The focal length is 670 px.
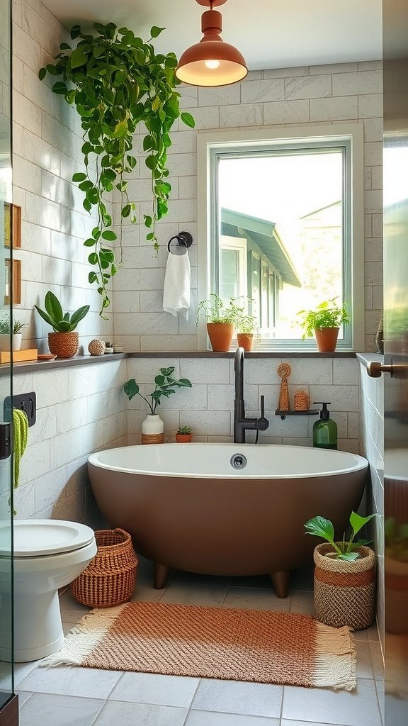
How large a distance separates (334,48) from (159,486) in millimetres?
2663

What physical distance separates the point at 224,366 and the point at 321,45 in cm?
193

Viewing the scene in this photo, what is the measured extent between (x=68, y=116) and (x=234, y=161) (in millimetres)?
1180

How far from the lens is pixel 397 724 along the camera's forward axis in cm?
124

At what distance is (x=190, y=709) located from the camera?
2.27m

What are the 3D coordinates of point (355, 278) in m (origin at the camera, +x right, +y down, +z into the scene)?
(0.92, -0.51, 4.05)

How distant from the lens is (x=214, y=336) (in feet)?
13.6

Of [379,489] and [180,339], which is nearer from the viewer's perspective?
[379,489]

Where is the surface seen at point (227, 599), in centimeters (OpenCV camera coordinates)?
(11, 112, 316)

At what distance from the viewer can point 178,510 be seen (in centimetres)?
312

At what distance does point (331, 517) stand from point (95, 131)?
228cm

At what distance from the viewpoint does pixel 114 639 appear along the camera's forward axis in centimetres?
275

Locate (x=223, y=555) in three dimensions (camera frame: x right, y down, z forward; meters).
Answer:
(0.09, 0.90, 3.14)

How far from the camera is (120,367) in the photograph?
418cm

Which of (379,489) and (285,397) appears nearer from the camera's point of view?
(379,489)

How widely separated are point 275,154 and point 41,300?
1870mm

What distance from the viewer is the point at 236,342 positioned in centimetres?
429

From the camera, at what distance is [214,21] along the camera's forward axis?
118 inches

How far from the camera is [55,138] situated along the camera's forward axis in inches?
136

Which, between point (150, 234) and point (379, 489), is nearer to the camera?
point (379, 489)

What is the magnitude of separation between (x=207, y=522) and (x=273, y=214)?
2.13 metres
